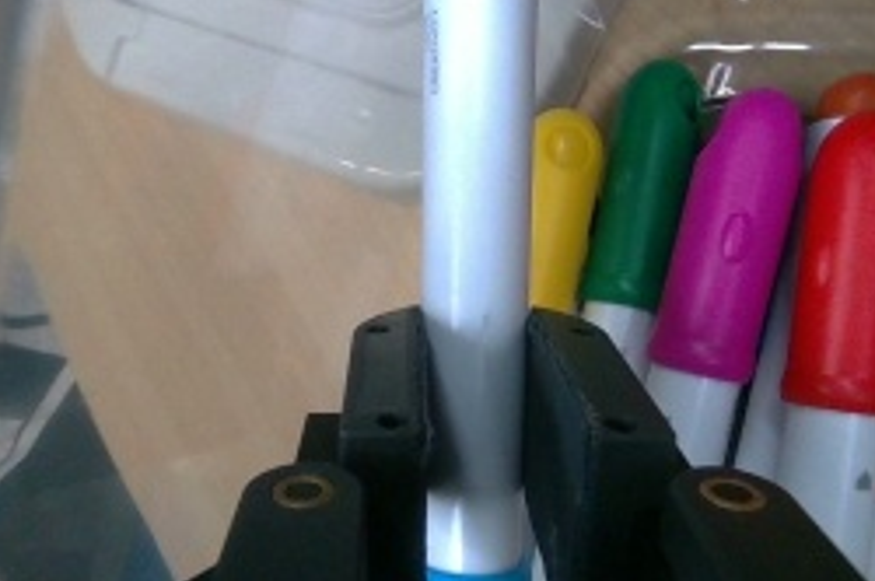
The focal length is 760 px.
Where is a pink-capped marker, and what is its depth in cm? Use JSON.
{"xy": [747, 169], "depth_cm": 12.8}
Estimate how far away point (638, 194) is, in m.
0.141
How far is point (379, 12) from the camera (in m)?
0.186
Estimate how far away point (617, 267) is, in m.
0.141
